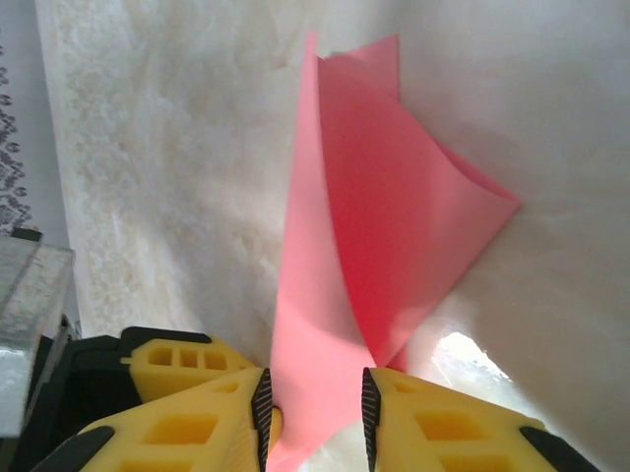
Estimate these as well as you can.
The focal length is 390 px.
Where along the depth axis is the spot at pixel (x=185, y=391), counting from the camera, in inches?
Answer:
3.0 inches
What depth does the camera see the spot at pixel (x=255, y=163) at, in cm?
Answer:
16.0 centimeters
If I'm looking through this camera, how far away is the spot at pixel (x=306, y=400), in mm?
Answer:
151 millimeters
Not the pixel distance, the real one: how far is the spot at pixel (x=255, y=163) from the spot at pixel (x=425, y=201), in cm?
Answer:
8.3 centimeters
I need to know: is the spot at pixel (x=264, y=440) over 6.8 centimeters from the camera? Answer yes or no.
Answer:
Yes
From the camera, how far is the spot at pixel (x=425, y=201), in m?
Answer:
0.099 meters
